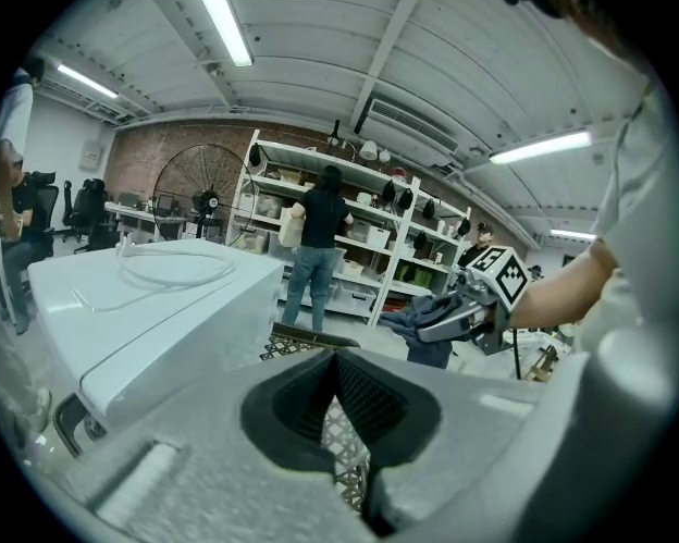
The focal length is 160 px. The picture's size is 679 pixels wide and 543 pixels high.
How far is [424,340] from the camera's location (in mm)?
209

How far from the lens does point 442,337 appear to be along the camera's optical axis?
0.655ft

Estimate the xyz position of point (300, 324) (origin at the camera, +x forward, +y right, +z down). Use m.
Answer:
(1.715, -0.420, 0.584)

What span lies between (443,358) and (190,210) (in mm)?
2817

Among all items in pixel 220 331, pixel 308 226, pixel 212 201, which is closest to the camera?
pixel 220 331

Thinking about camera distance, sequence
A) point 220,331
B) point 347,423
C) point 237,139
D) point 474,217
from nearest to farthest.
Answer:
point 220,331
point 347,423
point 237,139
point 474,217

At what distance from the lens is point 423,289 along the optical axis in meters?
2.23

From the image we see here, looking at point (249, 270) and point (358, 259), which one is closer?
point (249, 270)

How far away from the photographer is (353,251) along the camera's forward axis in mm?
2381

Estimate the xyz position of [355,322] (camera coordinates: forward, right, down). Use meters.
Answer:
(2.071, 0.206, 0.664)

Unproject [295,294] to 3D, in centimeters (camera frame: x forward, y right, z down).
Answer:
(146.6, -40.4, 21.1)

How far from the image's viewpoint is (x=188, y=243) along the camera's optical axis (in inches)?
13.25

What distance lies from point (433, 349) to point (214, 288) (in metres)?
0.33

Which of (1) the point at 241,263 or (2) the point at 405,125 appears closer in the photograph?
(1) the point at 241,263

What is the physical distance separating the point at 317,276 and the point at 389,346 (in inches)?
45.27

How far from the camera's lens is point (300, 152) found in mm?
1520

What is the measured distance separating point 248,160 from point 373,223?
179.9cm

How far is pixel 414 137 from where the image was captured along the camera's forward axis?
5.460 feet

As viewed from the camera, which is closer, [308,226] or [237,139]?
[308,226]

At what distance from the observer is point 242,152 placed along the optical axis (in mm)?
1883

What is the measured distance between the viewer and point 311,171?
2.06m

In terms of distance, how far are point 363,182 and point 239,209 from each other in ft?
5.12

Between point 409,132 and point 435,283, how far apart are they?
213.6 centimetres
